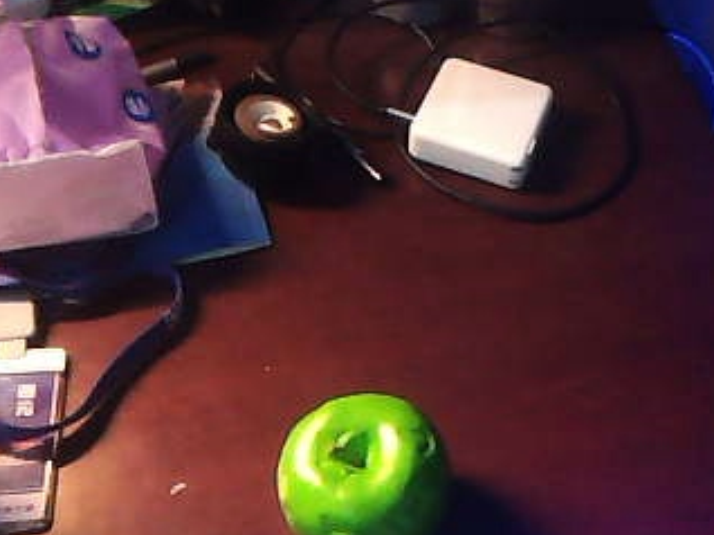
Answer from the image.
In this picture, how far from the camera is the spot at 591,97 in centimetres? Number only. 71.4
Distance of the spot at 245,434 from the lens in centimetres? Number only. 56.0
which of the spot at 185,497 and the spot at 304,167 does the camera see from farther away spot at 304,167
